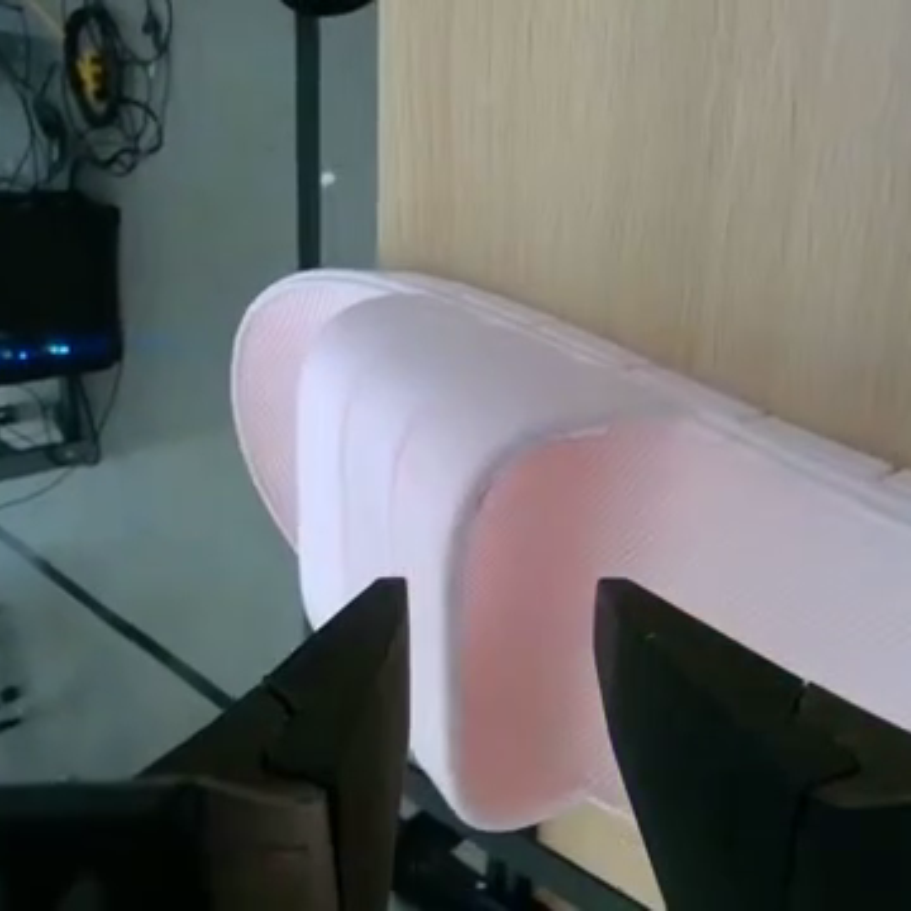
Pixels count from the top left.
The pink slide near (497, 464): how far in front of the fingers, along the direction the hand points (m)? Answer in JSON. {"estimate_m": 0.034}
